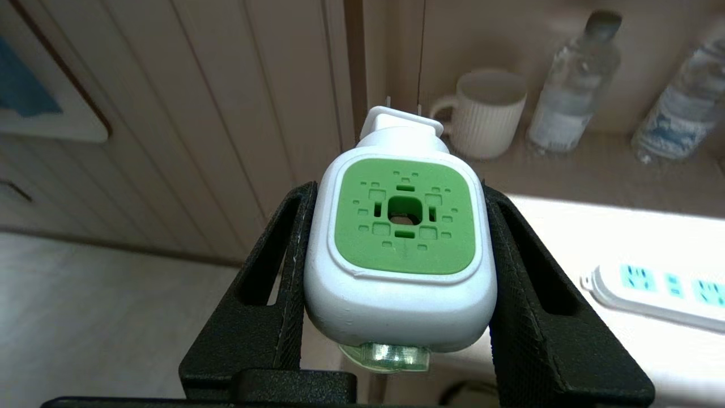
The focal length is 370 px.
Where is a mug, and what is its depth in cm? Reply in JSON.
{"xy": [487, 122], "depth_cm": 48.1}
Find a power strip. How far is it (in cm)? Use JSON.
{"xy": [657, 286], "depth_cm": 37.3}
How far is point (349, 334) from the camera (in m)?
0.09
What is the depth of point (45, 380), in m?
1.18
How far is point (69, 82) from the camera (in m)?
0.79
